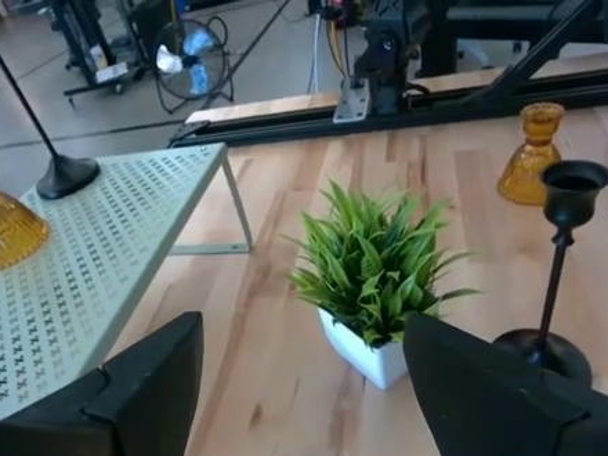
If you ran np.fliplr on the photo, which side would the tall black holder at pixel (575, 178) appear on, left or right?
left
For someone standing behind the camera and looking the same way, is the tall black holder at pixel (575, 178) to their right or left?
right
